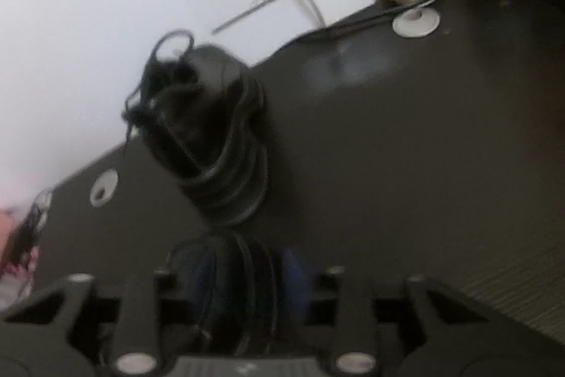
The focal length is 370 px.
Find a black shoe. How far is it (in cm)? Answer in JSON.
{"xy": [192, 105], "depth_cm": 30.9}
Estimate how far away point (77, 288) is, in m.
0.086
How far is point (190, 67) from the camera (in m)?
0.342
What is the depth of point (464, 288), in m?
0.211
